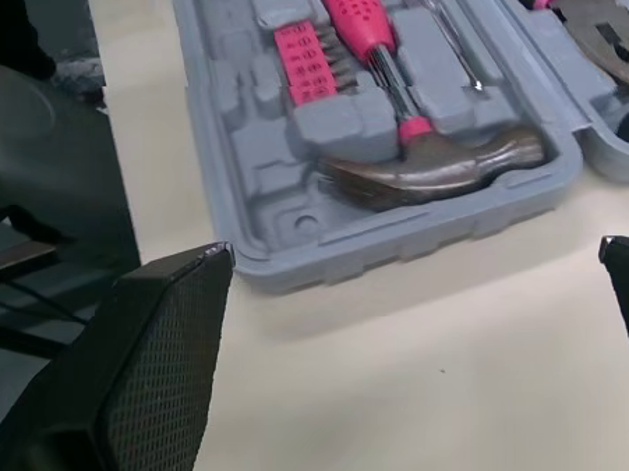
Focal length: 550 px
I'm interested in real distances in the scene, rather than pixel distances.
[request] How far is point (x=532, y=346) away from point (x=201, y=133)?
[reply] about 132 mm
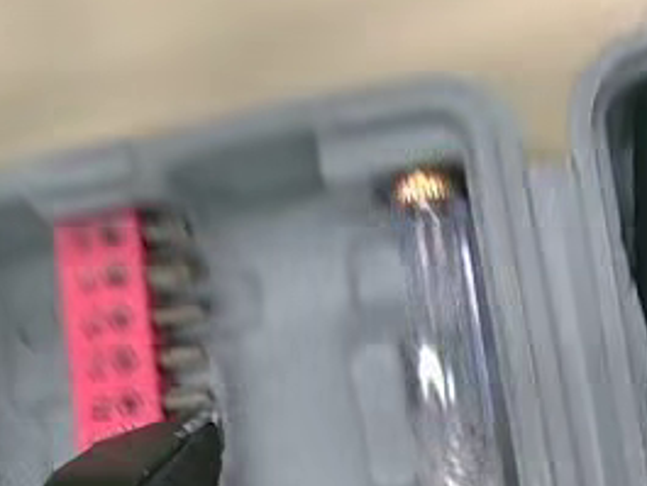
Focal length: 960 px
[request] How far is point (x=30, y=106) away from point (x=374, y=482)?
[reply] about 106 mm
